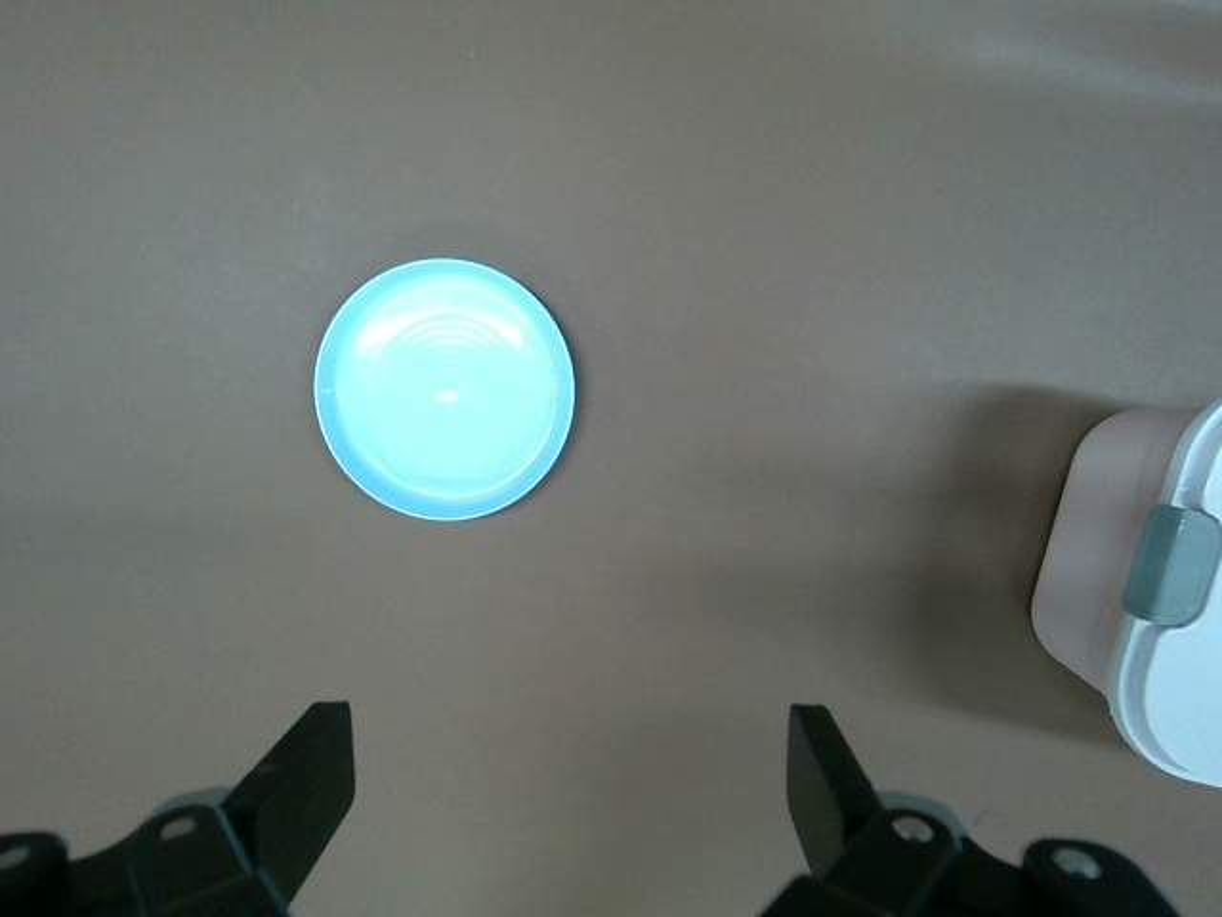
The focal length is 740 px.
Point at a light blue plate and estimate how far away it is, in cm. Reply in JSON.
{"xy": [443, 373], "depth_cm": 53.7}
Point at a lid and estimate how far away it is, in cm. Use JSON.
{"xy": [1169, 648], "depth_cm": 40.8}
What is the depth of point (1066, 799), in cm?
58.1
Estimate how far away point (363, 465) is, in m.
0.543
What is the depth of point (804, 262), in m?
0.535
